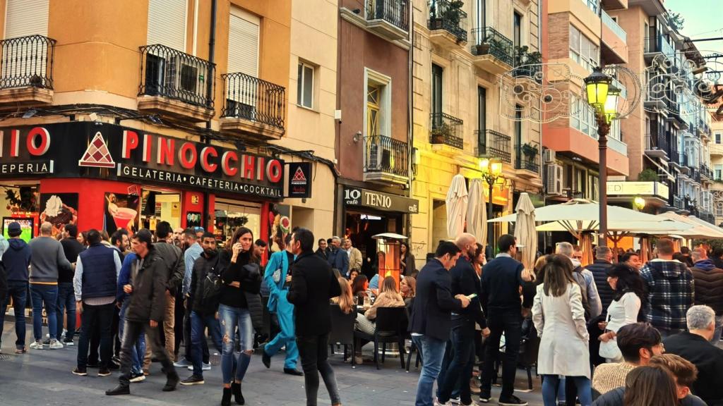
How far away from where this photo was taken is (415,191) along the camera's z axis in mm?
23219

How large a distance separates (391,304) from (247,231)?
150 inches

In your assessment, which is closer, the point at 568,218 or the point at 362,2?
the point at 568,218

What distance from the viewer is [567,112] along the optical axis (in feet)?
105

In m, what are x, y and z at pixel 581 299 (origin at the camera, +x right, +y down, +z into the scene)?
(2.31, 1.01, 7.86)

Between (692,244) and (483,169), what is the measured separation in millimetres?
34722

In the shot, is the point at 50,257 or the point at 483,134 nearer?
the point at 50,257

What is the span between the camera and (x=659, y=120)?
50.0 metres

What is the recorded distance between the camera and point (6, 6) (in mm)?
15125

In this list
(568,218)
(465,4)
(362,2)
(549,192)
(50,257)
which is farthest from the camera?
(549,192)

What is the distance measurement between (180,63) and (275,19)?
384 cm

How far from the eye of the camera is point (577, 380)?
7750mm

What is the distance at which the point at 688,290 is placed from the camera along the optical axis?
8.59 meters

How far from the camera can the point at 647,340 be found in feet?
15.1

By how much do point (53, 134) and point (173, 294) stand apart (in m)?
6.10

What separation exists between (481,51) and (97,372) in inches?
781

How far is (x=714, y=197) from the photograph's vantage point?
65312mm

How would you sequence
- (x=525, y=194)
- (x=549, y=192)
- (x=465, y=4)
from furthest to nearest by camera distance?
(x=549, y=192), (x=465, y=4), (x=525, y=194)

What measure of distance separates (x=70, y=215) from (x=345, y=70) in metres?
9.37

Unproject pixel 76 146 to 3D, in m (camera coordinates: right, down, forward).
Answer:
(-5.26, -1.04, 13.79)

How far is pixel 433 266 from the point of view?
7.88 metres

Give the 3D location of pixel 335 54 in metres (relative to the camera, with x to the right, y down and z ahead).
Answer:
(-0.70, -4.05, 20.34)

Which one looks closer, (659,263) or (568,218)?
(659,263)
